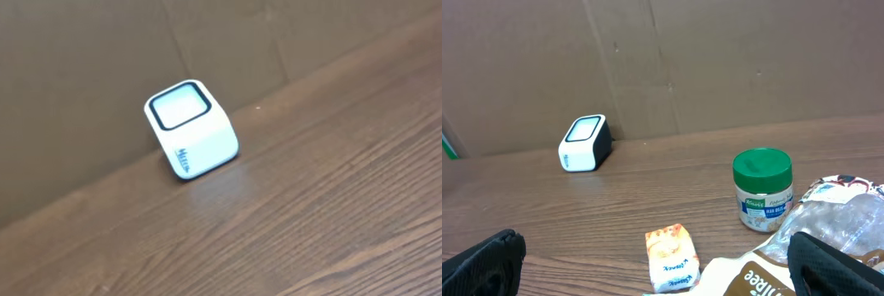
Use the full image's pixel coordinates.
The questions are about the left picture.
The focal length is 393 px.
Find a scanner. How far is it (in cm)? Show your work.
Position in the image: (192, 130)
Edges: (159, 144), (224, 111)
Span in pixels = √((224 - 159)² + (144 - 111)²) = 73 px
Physical span ≈ 9.0 cm
Depth = focal length · physical span / span in pixels = 393 · 9.0 / 73 = 48.5 cm
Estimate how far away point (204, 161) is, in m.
0.49
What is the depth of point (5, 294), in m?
0.45
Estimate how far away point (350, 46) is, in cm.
63.5
